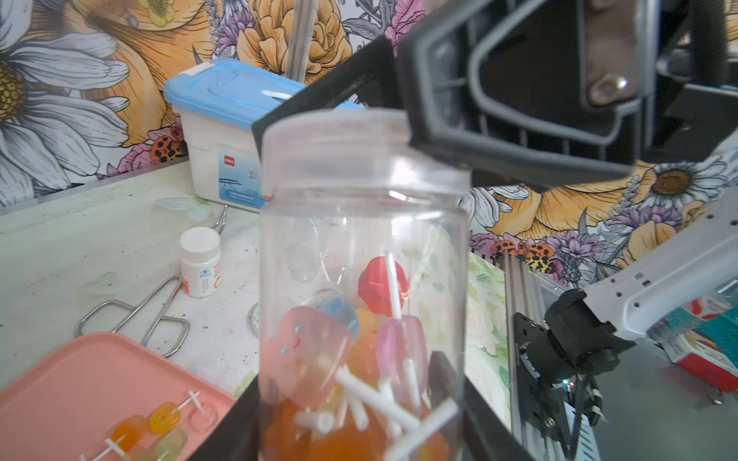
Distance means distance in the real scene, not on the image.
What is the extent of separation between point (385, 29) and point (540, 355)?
69.0 cm

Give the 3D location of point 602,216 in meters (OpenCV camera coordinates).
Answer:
(0.540, -0.013, 0.577)

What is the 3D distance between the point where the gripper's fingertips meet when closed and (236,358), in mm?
277

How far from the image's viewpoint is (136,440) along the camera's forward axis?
0.753ft

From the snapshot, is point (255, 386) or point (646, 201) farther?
point (646, 201)

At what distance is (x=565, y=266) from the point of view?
65.2cm

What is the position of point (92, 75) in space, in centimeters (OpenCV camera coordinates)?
(-39.8, -20.6, 38.3)

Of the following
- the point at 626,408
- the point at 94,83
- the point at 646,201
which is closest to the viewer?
the point at 94,83

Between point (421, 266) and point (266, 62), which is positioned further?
point (266, 62)

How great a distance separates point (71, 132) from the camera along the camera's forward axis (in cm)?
39.4

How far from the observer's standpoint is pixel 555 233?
2.066 feet

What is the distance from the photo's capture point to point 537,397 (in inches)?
15.42

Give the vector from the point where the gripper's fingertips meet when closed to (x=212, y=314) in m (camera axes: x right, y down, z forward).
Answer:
(-0.191, 0.061, 0.239)

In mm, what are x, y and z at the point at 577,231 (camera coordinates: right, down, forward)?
(511, 20, 609)

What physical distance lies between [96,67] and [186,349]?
16.22 inches

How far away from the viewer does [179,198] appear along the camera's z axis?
0.46 metres

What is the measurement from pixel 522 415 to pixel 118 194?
0.70 m

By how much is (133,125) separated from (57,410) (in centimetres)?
42.0

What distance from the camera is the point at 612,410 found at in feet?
1.41

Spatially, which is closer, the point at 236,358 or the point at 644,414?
the point at 236,358

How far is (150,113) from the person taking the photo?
477 mm

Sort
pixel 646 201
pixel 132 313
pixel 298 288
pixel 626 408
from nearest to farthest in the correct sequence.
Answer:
pixel 298 288, pixel 132 313, pixel 626 408, pixel 646 201

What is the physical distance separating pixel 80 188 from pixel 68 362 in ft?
0.98

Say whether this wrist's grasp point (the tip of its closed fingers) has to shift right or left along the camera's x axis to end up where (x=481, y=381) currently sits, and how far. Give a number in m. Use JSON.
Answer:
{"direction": "right", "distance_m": 0.182}

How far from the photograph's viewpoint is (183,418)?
25.0 centimetres

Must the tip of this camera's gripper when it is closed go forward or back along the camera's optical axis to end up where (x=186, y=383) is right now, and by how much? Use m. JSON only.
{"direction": "forward", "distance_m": 0.175}

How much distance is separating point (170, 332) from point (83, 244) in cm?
18.1
